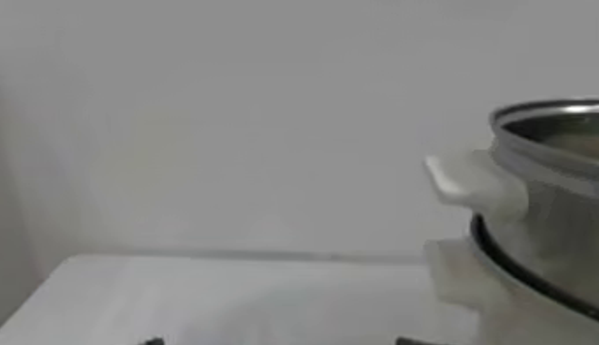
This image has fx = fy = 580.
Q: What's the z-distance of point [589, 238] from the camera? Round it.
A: 28cm
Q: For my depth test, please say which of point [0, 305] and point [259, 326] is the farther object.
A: Point [0, 305]
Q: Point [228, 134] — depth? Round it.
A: 67cm
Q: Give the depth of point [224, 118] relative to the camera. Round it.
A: 67cm
